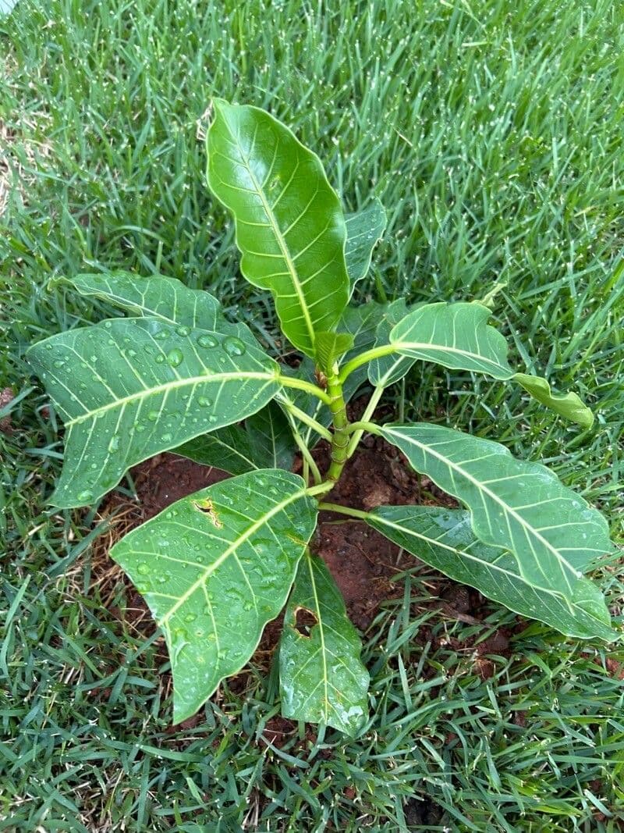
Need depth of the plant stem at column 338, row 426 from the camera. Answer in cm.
88.7 cm.
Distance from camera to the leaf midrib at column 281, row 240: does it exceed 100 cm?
No.
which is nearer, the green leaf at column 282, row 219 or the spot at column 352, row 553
The green leaf at column 282, row 219.
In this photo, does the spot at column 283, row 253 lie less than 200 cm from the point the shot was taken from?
Yes.
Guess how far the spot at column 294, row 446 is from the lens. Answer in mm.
1003 mm.
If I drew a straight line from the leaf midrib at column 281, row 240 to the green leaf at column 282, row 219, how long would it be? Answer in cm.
1.6 cm.
